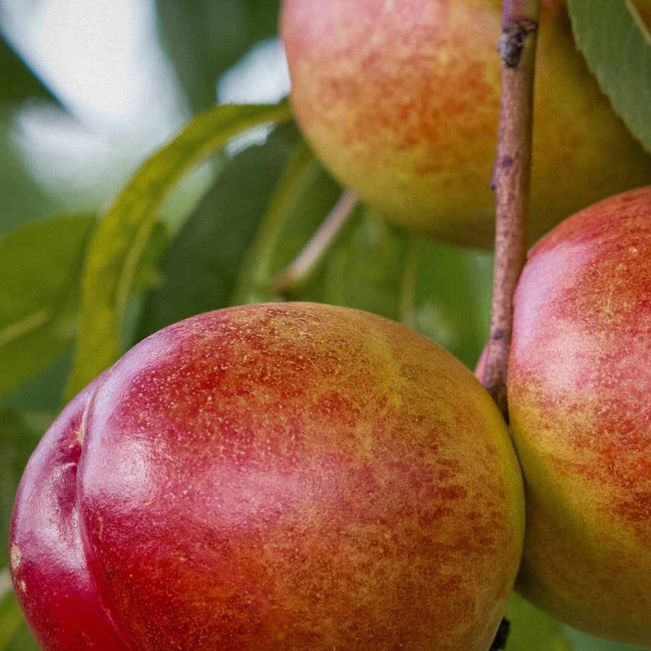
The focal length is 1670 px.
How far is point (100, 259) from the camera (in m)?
0.278
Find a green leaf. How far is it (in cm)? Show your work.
Location: (138, 229)
Opposite edges: (66, 394), (227, 105)
Size in pixels = √((227 − 66)² + (394 − 105)²) = 331 px
True size ≈ 5.6 cm
Distance from the camera = focal length × true size / size in pixels = 1670 × 5.6 / 331 = 28.3 cm
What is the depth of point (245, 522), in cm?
20.0
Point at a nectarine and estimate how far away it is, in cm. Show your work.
Location: (270, 543)
Opposite edges: (39, 639), (510, 444)
Size in pixels = √((510 − 39)² + (639 − 444)²) = 510 px
True size ≈ 6.3 cm
Distance from the camera = focal length × true size / size in pixels = 1670 × 6.3 / 510 = 20.6 cm
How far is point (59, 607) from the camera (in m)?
0.209
